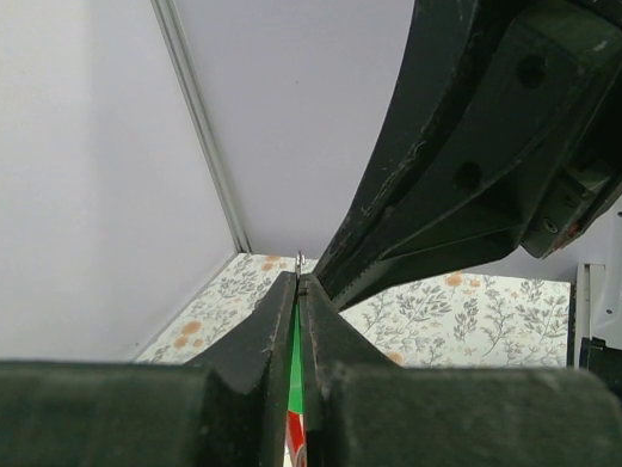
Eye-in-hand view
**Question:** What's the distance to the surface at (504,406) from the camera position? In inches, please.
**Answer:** 1.3

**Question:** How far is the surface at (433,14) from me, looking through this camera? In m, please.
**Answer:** 0.111

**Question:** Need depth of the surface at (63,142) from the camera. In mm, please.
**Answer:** 744

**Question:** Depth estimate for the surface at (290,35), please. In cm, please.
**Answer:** 82.9

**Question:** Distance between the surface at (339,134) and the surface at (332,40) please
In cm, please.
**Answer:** 17.5

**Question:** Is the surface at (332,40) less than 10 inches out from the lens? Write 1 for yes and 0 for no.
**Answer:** 0

